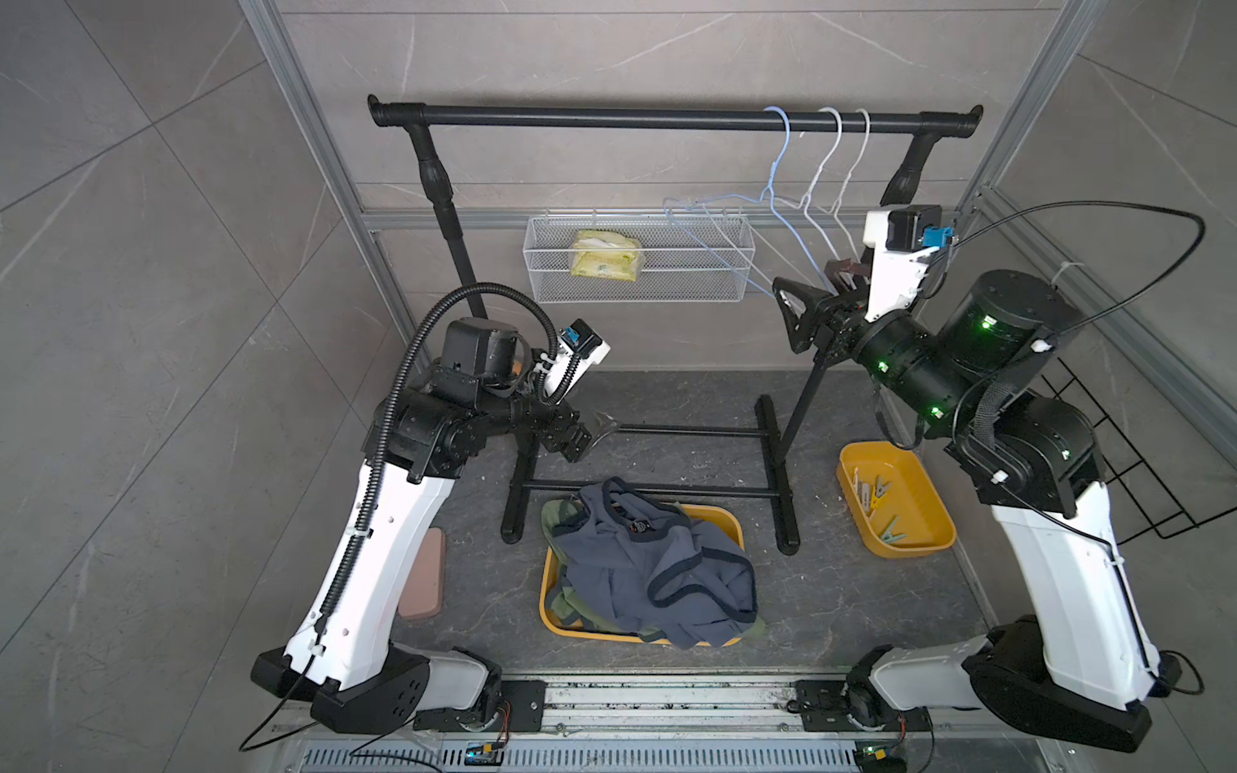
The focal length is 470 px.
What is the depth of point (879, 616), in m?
0.85
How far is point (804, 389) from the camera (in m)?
0.84
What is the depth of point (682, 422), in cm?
113.1
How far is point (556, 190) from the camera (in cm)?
90.6
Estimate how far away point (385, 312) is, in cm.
107.6
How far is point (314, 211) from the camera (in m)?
0.83
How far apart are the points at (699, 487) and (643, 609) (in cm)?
36.6
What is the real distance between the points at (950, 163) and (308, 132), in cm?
114.6
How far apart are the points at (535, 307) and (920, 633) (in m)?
0.86
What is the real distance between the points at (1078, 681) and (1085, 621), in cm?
6.4
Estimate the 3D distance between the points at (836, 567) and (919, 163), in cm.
69.6
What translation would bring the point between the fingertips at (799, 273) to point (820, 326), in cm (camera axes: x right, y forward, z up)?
-0.4, -6.3, -6.8
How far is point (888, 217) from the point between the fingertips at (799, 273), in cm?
12.3
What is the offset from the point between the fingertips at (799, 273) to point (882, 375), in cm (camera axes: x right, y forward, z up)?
4.6, -7.8, -11.4
